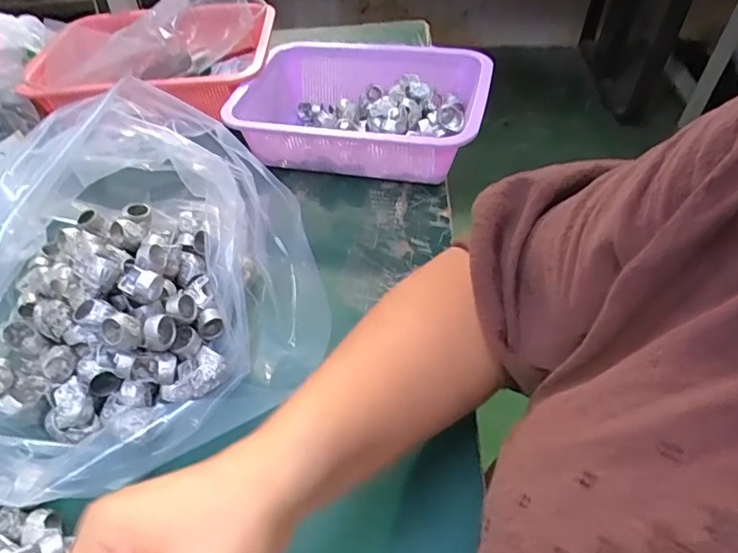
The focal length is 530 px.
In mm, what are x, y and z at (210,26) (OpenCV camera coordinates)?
(-210, -331, 678)

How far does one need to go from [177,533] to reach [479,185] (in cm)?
144.1

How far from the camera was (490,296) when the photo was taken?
0.991 feet

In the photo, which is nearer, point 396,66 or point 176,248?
point 176,248

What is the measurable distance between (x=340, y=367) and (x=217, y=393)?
14.6cm

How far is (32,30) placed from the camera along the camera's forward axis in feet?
2.11

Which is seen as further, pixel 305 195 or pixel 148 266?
pixel 305 195

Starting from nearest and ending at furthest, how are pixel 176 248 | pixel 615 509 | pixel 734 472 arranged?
pixel 734 472, pixel 615 509, pixel 176 248

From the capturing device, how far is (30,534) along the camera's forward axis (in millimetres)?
309

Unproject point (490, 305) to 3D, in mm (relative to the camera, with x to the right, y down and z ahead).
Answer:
(67, 16, 300)

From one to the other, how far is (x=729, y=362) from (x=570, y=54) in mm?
2356

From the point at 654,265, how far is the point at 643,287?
10 millimetres

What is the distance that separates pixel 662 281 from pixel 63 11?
191.5 centimetres

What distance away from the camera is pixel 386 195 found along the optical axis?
1.808 feet

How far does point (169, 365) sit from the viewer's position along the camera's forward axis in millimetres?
372

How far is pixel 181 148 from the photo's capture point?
1.292 ft

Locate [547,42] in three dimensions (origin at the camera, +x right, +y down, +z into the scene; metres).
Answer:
(0.831, -1.098, 2.549)

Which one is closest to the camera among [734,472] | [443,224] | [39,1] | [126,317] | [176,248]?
[734,472]

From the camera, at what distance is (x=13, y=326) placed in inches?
15.57

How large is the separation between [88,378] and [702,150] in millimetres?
390

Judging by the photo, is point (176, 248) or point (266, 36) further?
point (266, 36)

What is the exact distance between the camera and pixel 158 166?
0.42m

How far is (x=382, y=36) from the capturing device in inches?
33.12
